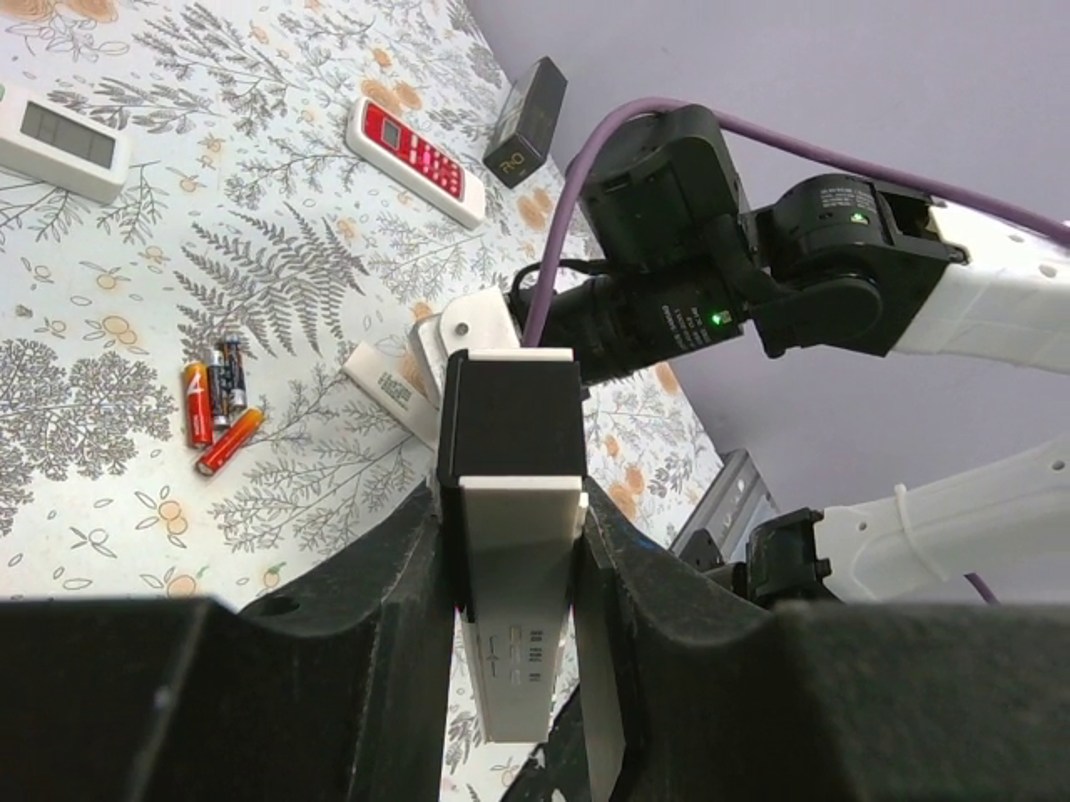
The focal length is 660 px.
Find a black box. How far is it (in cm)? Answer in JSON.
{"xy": [522, 137], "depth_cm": 61.0}
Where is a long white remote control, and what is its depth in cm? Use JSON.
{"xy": [377, 134], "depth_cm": 50.2}
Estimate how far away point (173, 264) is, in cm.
35.2
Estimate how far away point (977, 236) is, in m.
0.295
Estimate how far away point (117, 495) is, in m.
0.288
